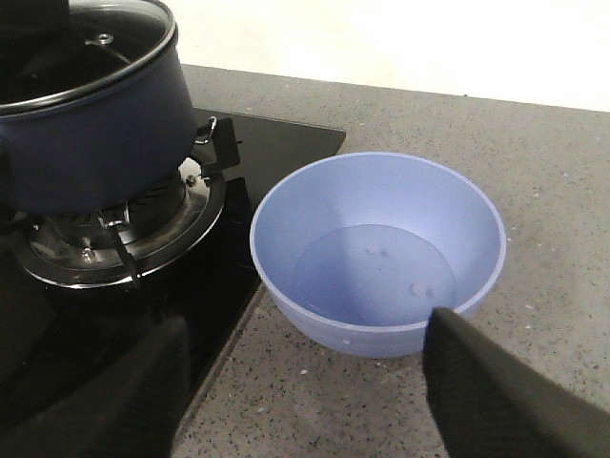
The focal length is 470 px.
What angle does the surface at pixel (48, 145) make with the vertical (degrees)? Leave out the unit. 4
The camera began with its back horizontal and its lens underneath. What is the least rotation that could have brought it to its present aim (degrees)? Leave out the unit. 45
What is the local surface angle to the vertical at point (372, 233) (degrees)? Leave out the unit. 74
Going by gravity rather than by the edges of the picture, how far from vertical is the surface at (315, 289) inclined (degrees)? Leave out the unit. 71
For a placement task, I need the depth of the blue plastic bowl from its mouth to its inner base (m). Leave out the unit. 0.062
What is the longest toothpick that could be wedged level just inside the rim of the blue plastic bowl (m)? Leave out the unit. 0.142
